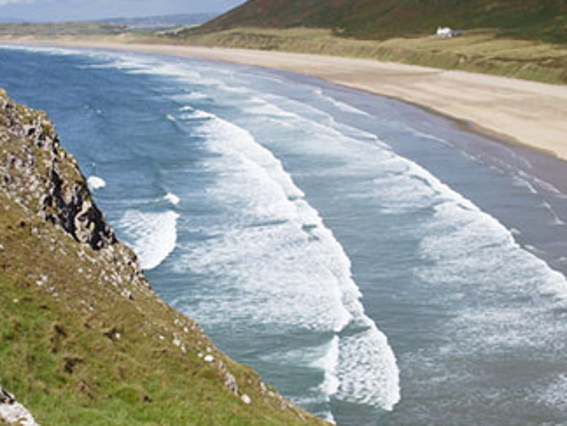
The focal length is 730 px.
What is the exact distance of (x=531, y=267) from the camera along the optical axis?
123 feet

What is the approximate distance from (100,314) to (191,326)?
12.6 ft

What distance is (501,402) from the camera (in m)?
25.5

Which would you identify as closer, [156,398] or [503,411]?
[156,398]

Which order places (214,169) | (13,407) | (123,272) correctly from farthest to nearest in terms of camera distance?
(214,169) → (123,272) → (13,407)

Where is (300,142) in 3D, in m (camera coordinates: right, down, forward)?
(1.65, -7.06, 73.08)

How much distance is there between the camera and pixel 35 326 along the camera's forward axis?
16.1 metres

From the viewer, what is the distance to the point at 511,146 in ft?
234

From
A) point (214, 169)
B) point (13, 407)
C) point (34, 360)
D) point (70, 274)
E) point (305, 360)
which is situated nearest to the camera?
point (13, 407)

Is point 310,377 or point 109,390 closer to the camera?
point 109,390

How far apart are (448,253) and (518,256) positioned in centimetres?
362

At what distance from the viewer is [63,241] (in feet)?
70.8

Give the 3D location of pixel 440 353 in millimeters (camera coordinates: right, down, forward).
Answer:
(6111, 5468, 28599)

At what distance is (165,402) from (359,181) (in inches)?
1632

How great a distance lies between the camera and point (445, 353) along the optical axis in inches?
1125

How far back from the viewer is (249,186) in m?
55.1

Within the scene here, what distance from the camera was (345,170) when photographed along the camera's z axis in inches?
2374

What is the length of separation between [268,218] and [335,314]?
1551cm

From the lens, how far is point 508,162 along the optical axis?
2500 inches

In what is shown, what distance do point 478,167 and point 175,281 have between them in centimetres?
3477

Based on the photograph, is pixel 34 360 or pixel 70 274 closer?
pixel 34 360

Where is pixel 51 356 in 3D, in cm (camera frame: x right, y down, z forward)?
(-493, 305, 1537)

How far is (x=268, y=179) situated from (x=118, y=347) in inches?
1573
